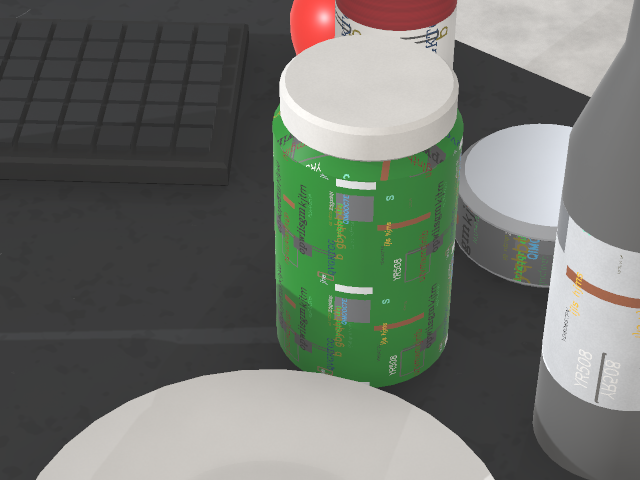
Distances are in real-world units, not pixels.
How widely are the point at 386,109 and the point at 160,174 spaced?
203 mm

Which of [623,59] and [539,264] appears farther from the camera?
[539,264]

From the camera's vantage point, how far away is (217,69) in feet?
2.56

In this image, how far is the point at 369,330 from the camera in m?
0.60

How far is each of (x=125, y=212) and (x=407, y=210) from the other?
0.20 metres

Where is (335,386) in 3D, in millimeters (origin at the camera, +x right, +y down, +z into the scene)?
(6, 58, 608)

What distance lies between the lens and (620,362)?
548mm

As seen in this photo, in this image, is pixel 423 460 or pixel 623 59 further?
pixel 423 460

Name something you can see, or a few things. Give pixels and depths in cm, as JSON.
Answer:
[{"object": "jar", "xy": [365, 207], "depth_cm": 56.0}]

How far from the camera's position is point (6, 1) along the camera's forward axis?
34.12 inches

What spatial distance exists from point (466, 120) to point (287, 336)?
20.2 cm

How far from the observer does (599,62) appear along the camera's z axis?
1951mm

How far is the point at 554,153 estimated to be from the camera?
2.281 ft

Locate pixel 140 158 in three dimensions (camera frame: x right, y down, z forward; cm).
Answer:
(-8.6, -3.9, 72.7)

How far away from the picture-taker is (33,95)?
2.502 ft

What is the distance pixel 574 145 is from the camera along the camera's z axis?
1.705 feet

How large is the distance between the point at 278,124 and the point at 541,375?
5.51 inches

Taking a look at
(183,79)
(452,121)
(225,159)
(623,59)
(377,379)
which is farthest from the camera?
(183,79)
